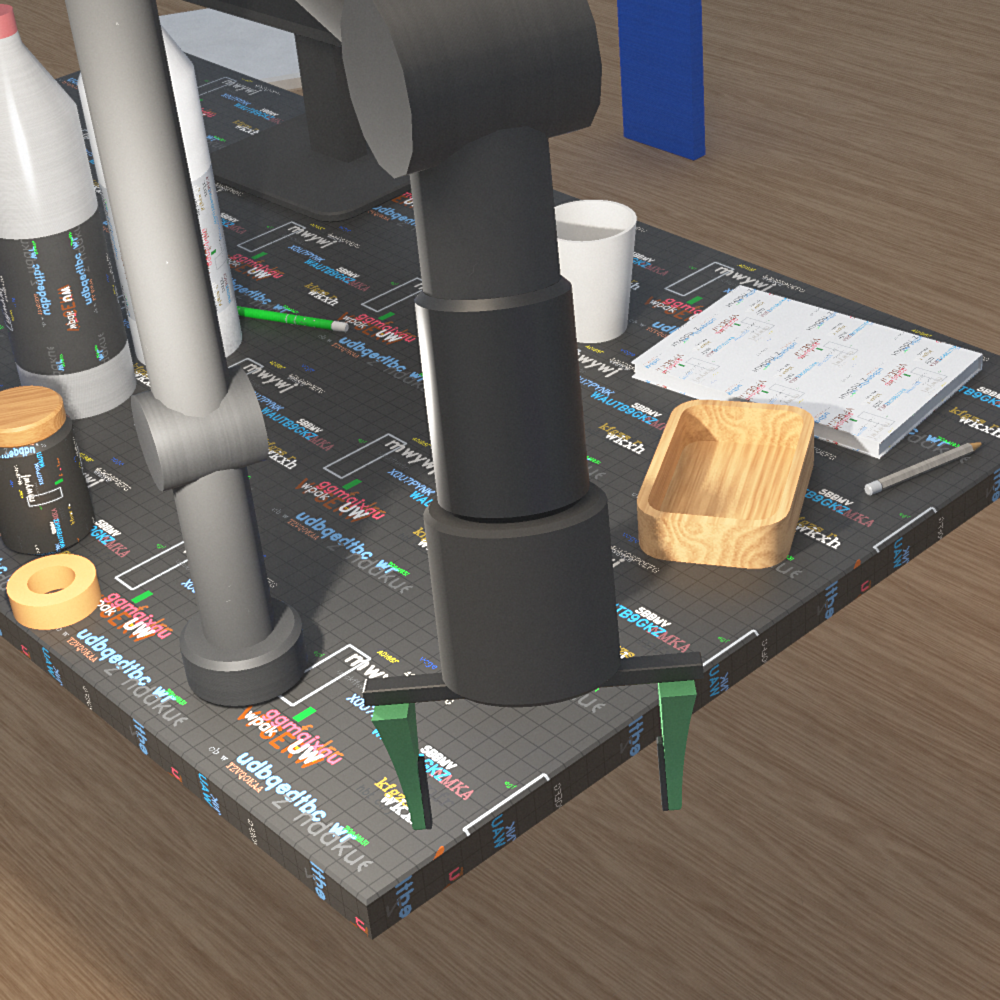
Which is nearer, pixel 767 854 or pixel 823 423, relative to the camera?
pixel 823 423

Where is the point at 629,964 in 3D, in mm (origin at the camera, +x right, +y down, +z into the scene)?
(143, 513, 2092)

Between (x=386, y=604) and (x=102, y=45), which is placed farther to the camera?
(x=386, y=604)

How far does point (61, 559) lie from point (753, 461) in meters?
0.483

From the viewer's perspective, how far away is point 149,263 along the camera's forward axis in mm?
1011

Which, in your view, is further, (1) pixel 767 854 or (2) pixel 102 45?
(1) pixel 767 854

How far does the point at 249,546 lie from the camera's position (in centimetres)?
112.0

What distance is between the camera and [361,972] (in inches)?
83.25

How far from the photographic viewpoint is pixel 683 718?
645mm

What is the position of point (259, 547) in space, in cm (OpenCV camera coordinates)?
(-14.4, 2.8, 113.3)

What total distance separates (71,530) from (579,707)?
0.400m

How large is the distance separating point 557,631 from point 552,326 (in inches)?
3.93

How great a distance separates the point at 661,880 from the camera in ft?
7.198

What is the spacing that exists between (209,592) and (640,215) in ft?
8.733

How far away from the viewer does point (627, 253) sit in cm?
146.7

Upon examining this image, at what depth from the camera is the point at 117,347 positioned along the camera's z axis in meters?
1.467

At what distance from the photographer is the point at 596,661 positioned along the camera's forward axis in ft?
2.061

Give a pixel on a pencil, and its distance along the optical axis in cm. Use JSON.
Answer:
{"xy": [921, 468], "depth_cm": 130.5}
